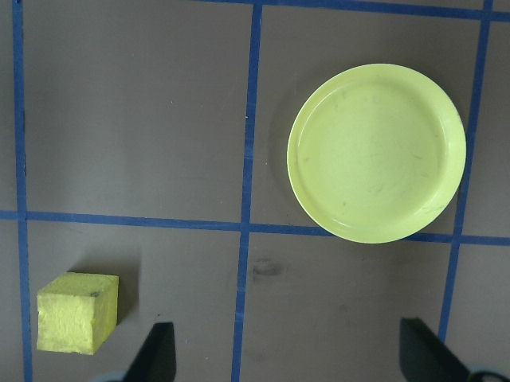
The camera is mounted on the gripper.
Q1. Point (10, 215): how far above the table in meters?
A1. 0.000

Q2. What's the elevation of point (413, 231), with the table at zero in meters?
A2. 0.016

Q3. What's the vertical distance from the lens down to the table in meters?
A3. 0.398

